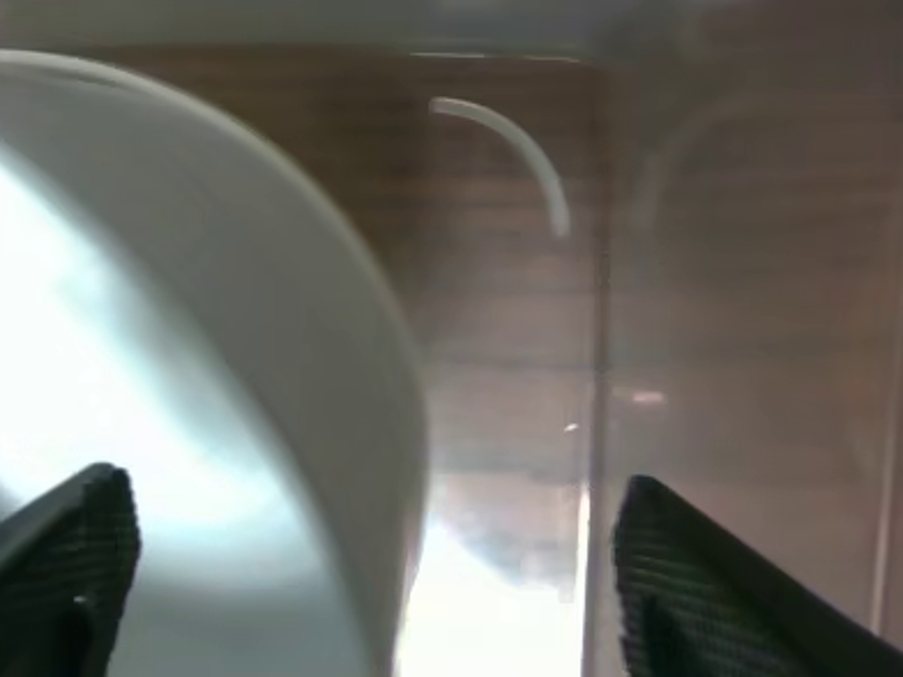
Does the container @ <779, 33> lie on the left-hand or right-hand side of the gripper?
right
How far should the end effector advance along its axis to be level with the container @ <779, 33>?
8.6 centimeters
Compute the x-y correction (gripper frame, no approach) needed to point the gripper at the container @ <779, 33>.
8.4 centimeters to the right / 5.0 centimeters up
